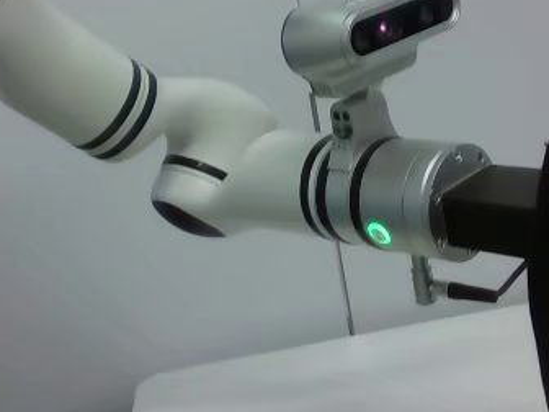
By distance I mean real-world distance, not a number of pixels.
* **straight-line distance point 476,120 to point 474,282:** 14.4 cm
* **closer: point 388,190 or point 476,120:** Point 388,190
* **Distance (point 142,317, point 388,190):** 42.6 cm
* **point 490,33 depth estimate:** 84.2 cm
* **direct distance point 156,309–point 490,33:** 37.1 cm
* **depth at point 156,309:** 85.1 cm
